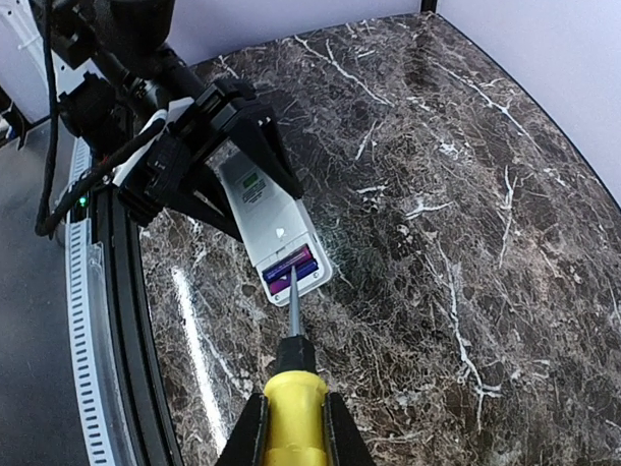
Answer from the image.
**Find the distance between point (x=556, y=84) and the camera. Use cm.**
48.6 cm

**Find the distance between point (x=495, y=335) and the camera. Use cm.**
35.2 cm

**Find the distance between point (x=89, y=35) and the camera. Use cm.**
20.7 cm

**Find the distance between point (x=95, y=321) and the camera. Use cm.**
38.1 cm

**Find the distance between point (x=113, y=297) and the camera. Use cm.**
39.6 cm

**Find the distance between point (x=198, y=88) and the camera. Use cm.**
23.3 cm

